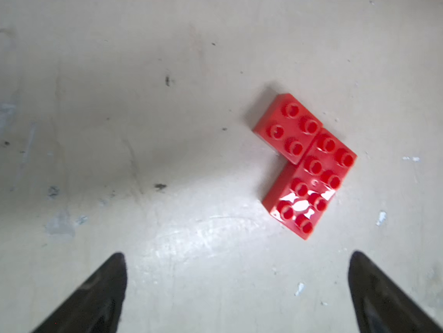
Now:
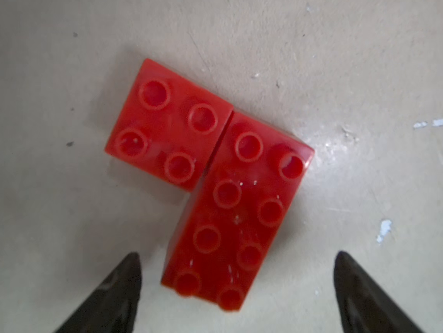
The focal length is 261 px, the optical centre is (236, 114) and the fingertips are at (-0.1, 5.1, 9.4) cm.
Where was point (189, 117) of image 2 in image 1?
[305, 125]
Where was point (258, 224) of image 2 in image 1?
[327, 188]
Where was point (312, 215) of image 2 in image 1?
[344, 199]
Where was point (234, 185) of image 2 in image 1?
[319, 163]
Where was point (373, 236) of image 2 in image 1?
[375, 221]
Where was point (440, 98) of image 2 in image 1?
[417, 145]
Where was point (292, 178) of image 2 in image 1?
[347, 166]
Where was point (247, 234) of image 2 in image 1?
[321, 192]
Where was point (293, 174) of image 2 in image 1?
[348, 164]
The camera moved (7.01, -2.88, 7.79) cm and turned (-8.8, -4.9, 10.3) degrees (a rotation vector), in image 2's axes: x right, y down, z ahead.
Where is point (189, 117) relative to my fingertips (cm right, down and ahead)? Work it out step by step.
In image 1: (305, 125)
Lens distortion: small
With the camera's turn undone = (305, 125) rotated by (8.8, 4.9, -10.3) degrees = (327, 70)
Disparity in x = 327 - 189 = 138 px
Pixels from centre = 327 - 236 = 91 px
Depth = (focal length · move right - pixels from centre · move ahead) / disparity = (261 · 7.01 - 91 · 7.79) / 138 = (1829.61 - 708.89) / 138 = 1120.72 / 138 = 8.1 cm
Right of the camera = (x - centre x) · depth / focal length = (189 - 236) · 8.1 / 261 = -1.5 cm
Down from the camera = (y - centre y) · depth / focal length = (117 - 114) · 8.1 / 261 = 0.1 cm
Offset = (right, down, depth) - fingertips = (-1.5, 0.1, 8.1) - (-0.1, 5.1, 9.4) = (-1.4, -5.0, -1.3) cm
Is that point where the fingertips would close? no
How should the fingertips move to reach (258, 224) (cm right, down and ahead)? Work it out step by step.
In image 1: (327, 188)
Lens distortion: small
With the camera's turn undone = (327, 188) rotated by (8.8, 4.9, -10.3) degrees = (358, 129)
Disparity in x = 358 - 258 = 100 px
Pixels from centre = 358 - 236 = 122 px
Depth = (focal length · move right - pixels from centre · move ahead) / disparity = (261 · 7.01 - 122 · 7.79) / 100 = (1829.61 - 950.38) / 100 = 879.23 / 100 = 8.8 cm
Right of the camera ≈ 0.7 cm
Down from the camera ≈ 3.5 cm
Offset = (right, down, depth) - fingertips = (0.7, 3.5, 8.8) - (-0.1, 5.1, 9.4) = (0.8, -1.6, -0.6) cm
Is that point where the fingertips would close? maybe
